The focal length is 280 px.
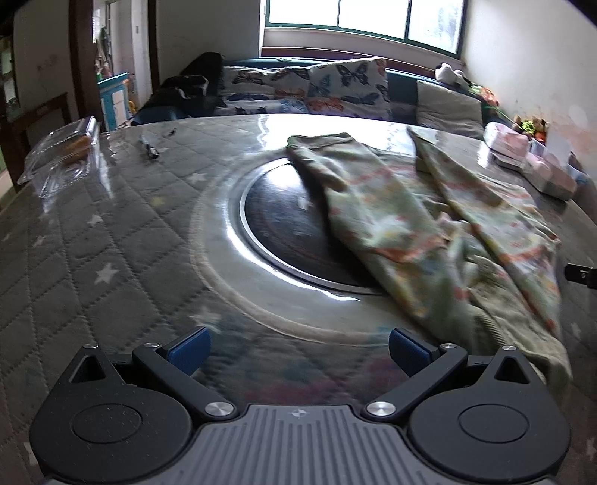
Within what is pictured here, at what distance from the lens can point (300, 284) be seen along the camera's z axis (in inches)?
7.93

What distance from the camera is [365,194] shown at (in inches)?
10.98

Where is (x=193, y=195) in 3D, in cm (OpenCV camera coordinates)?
(-11.4, -7.1, 27.5)

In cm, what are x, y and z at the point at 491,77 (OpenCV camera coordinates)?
(180.3, -175.1, 169.2)

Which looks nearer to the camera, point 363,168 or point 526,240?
point 526,240

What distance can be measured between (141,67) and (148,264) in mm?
4287

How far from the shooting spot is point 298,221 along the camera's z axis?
0.842 feet

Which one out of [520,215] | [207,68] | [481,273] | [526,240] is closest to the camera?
[481,273]

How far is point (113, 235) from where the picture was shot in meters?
0.224

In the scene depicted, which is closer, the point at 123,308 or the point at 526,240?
the point at 123,308

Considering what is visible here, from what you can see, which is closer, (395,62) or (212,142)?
(212,142)

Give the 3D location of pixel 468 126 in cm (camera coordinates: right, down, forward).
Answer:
(124.5, -101.2, 160.1)

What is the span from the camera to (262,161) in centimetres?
34.3

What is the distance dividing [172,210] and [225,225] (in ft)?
0.210

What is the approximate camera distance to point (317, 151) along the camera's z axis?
1.184 ft

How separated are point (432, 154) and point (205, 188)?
0.287 meters

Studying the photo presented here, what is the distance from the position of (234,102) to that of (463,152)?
58.73 inches

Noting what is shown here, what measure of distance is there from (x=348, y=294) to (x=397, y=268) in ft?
0.138

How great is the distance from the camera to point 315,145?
1.209 feet

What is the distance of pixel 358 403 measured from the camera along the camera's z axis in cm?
13.6

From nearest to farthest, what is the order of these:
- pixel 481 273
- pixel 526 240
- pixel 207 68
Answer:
pixel 481 273, pixel 526 240, pixel 207 68

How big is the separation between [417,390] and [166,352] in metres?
0.090

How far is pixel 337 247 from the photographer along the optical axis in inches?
9.13
